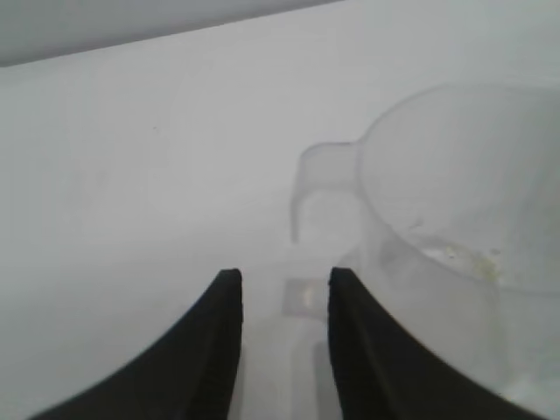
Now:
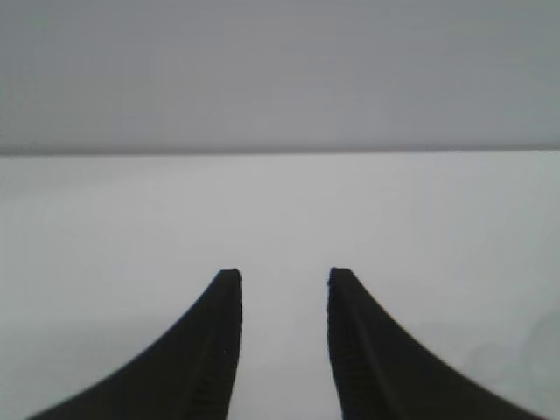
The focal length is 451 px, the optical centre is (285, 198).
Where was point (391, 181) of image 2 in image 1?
[299, 30]
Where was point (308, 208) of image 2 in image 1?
[194, 77]
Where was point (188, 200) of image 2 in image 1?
[50, 94]
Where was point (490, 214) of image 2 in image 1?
[416, 43]
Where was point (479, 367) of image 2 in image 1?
[380, 208]
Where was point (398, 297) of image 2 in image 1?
[290, 151]
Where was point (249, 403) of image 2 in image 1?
[92, 293]
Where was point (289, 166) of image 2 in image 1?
[177, 37]
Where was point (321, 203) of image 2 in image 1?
[211, 69]
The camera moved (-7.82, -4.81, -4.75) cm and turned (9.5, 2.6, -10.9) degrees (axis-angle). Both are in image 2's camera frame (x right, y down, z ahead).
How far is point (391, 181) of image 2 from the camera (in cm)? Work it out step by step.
In image 1: (299, 30)
Lens distortion: small
Without the rotation = (299, 30) rotated by (-9.5, -2.6, 10.9) degrees = (302, 114)
Shift in x = 302 - 391 = -89 px
Pixels from centre = 302 - 285 = 17 px
Depth = (focal length * move right - pixels from centre * move ahead) / shift = (451 * (-7.82) - 17 * (-4.75)) / (-89) = (-3526.82 - (-80.75)) / (-89) = -3446.07 / (-89) = 38.7 cm
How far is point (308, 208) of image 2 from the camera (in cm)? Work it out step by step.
In image 1: (194, 77)
Lens distortion: small
Without the rotation = (194, 77) rotated by (-9.5, -2.6, 10.9) degrees = (193, 137)
Shift in x = 193 - 308 = -115 px
Pixels from centre = 193 - 285 = -92 px
Depth = (focal length * move right - pixels from centre * move ahead) / shift = (451 * (-7.82) - (-92) * (-4.75)) / (-115) = (-3526.82 - 437) / (-115) = -3963.82 / (-115) = 34.5 cm
